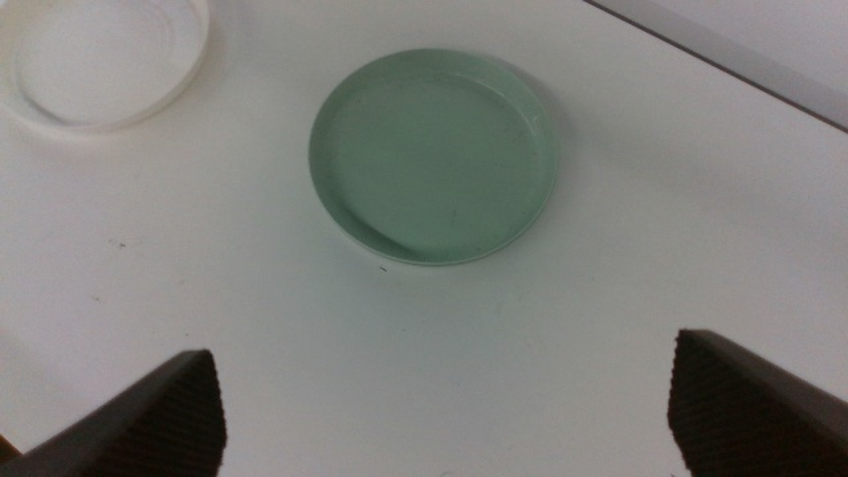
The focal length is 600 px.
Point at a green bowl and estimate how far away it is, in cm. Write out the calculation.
Position in the image: (435, 151)
Endpoints: (309, 157), (557, 157)
Apparent size = 557 - 309 = 248 px
True size ≈ 18.9 cm
Depth = focal length × true size / apparent size = 600 × 18.9 / 248 = 45.7 cm
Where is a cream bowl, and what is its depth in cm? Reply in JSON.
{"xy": [107, 60], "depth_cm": 49.8}
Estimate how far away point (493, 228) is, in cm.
44.5
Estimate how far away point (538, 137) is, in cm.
47.0
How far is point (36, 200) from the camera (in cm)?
45.6
